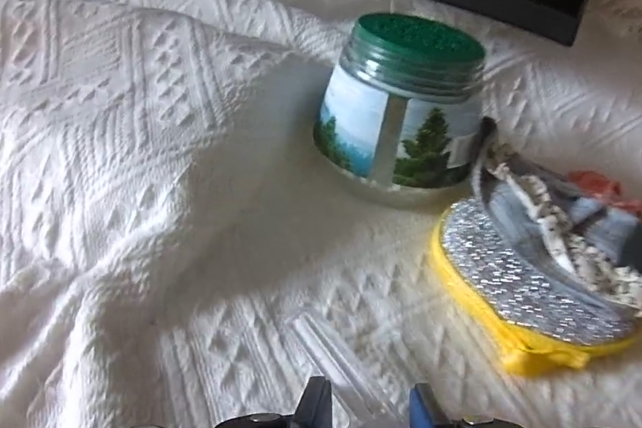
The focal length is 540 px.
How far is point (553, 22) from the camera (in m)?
0.28
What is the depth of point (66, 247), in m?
0.20
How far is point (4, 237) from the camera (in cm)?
19.8
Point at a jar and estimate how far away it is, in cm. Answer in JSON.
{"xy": [399, 118], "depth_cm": 23.5}
